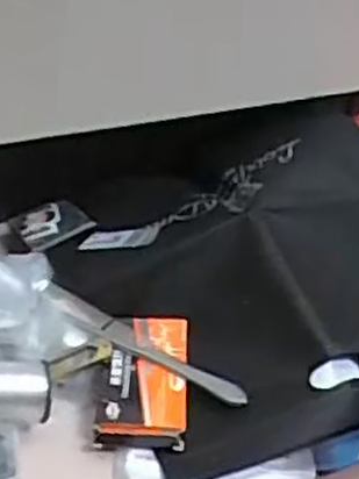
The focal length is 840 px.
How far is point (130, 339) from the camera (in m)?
0.61
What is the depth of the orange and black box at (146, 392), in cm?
60.3
